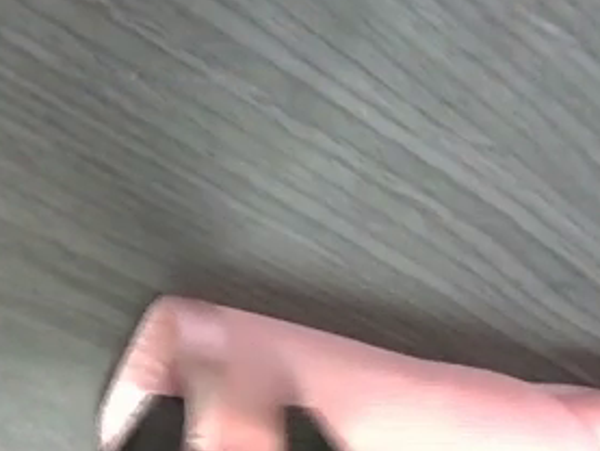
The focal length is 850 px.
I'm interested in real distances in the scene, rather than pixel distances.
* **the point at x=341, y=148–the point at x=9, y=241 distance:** 5.9 centimeters
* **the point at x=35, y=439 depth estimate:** 15.7 centimeters
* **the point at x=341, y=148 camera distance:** 15.3 centimeters
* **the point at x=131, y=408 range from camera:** 15.7 centimeters
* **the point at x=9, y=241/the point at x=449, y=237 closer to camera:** The point at x=9, y=241
